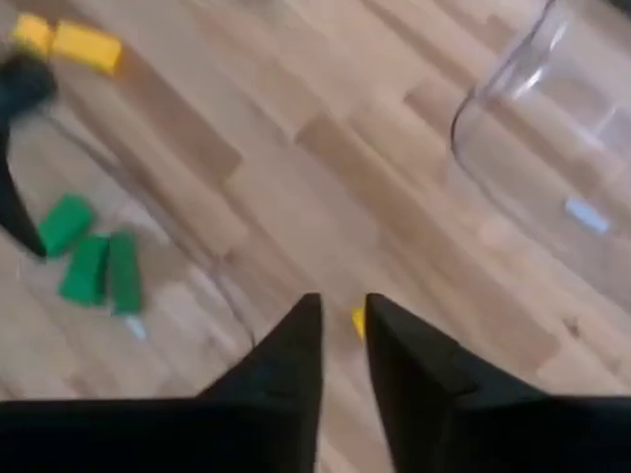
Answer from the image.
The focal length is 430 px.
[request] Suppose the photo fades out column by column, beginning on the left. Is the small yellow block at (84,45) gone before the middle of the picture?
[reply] yes
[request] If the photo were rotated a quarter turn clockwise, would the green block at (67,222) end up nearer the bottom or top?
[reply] top
